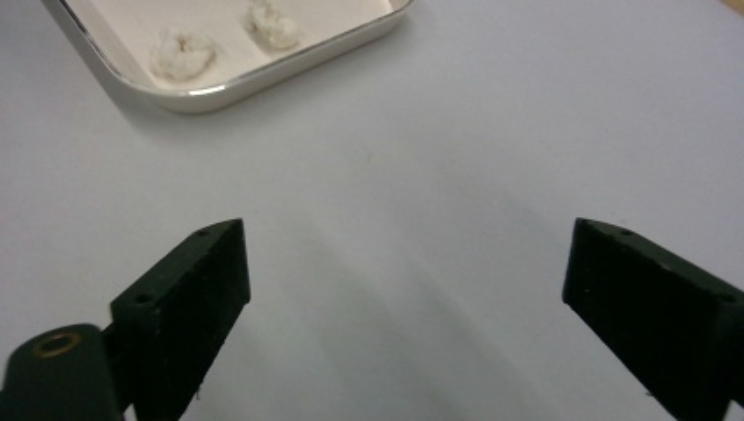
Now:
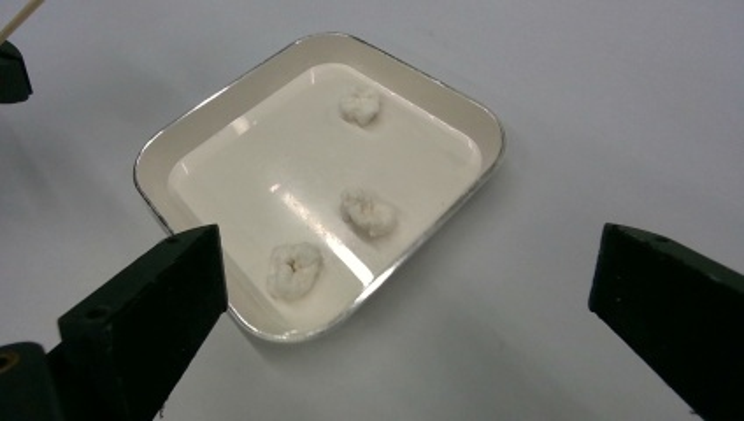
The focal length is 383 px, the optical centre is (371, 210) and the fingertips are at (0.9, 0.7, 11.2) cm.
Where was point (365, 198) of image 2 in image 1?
[271, 6]
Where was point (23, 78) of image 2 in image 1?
out of view
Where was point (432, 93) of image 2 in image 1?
out of view
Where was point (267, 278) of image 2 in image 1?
[151, 51]
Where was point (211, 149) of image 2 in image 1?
out of view
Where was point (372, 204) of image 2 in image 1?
[278, 16]
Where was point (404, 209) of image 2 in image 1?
[308, 33]
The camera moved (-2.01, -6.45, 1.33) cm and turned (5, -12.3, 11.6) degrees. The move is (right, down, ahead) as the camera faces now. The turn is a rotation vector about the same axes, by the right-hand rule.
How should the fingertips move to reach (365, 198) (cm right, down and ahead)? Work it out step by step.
Match in image 1: (271, 6)
Lens distortion: small
With the camera's turn undone = (271, 6) rotated by (-5, 12.3, -11.6) degrees = (325, 68)
Disparity in y = 68 - 198 = -130 px
Pixels from centre = 68 - 210 = -142 px
Depth = (focal length · move down - pixels from centre · move ahead) / disparity = (383 · (-6.45) - (-142) · 1.33) / (-130) = (-2470.35 - (-188.86)) / (-130) = -2281.49 / (-130) = 17.5 cm
Right of the camera = (x - centre x) · depth / focal length = (365 - 371) · 17.5 / 383 = -0.3 cm
Down from the camera = (y - centre y) · depth / focal length = (198 - 210) · 17.5 / 383 = -0.5 cm
Offset = (right, down, depth) - fingertips = (-0.3, -0.5, 17.5) - (0.9, 0.7, 11.2) = (-1.2, -1.2, 6.3) cm
Between the fingers? no
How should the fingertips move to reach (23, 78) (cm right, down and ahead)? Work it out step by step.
Match in image 1: out of view, so can't triangulate
Estimated depth ≈ 17.1 cm
Right of the camera ≈ -15.7 cm
Down from the camera ≈ -6.0 cm
Offset = (right, down, depth) - fingertips = (-15.7, -6.0, 17.1) - (0.9, 0.7, 11.2) = (-16.6, -6.7, 5.9) cm
Between the fingers? no
